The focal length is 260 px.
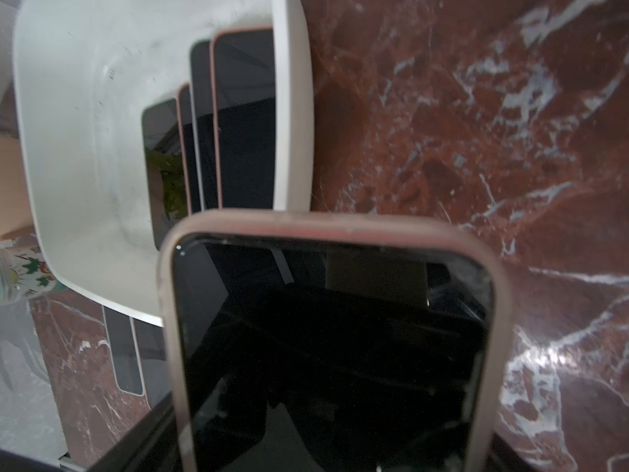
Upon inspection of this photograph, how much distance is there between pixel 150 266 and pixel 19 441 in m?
0.624

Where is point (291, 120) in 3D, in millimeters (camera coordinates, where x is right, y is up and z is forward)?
(-13, 60, 147)

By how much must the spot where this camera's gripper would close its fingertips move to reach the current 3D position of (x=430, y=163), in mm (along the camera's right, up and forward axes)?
(83, 99, 95)

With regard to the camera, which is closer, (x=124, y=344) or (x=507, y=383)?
(x=507, y=383)

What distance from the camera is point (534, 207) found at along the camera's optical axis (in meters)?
0.167

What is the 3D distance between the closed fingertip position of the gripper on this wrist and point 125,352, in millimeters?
437

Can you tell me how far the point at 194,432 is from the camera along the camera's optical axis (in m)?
0.065

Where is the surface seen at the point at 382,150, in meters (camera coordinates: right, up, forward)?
(0.051, 0.061, 0.203)

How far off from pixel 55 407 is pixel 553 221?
965mm

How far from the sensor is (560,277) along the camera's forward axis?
166mm

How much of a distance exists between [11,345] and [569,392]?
94.5 cm

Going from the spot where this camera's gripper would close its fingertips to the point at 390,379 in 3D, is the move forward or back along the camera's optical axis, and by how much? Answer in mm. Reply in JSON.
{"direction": "back", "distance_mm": 39}

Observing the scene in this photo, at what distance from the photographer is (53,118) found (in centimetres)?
31.6

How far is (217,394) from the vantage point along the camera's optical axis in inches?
2.57

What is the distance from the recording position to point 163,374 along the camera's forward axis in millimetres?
357

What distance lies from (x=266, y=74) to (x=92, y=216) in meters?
0.321

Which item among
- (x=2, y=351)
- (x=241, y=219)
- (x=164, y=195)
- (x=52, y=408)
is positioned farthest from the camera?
(x=52, y=408)

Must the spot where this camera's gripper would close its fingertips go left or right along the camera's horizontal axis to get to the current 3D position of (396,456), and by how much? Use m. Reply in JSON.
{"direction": "right", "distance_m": 0.019}

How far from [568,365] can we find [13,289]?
2.164 ft

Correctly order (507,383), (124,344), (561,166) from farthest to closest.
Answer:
1. (124,344)
2. (507,383)
3. (561,166)

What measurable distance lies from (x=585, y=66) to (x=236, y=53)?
223mm

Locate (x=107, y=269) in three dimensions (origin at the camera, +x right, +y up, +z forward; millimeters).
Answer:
(-250, -37, 316)

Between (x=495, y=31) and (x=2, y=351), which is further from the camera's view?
(x=2, y=351)

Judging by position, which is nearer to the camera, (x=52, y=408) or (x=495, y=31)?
(x=495, y=31)

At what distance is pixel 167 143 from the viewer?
0.270m

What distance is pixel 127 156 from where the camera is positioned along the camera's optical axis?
1.113ft

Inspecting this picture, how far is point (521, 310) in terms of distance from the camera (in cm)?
17.6
